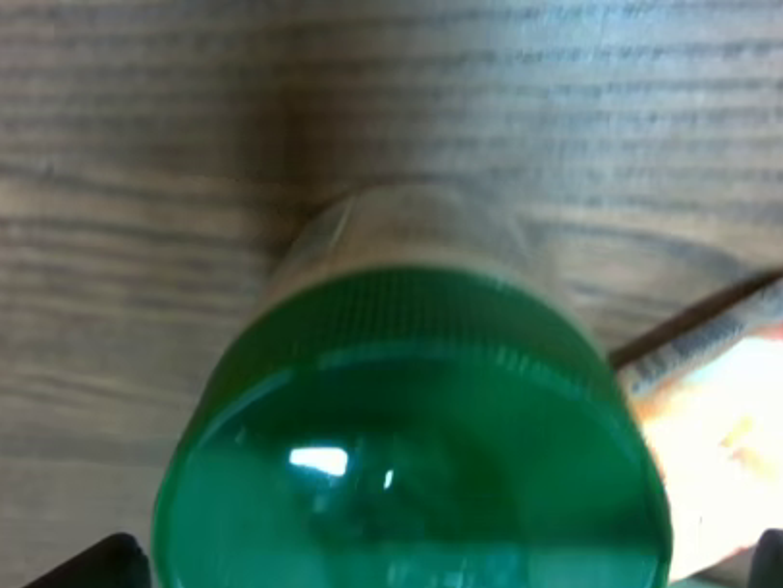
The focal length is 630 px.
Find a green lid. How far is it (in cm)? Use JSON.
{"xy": [413, 540], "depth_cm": 7.6}
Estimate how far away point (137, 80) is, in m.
0.132
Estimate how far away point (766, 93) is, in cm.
13.3
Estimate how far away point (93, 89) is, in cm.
13.3
